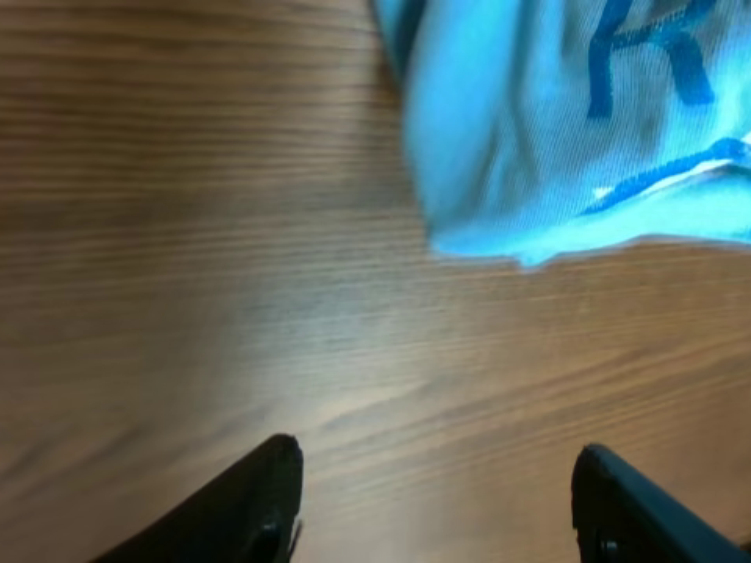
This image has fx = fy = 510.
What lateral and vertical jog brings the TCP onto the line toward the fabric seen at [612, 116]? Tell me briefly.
3.8 centimeters to the right and 5.6 centimeters up, roughly.

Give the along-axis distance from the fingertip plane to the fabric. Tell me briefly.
4.4 centimeters more.

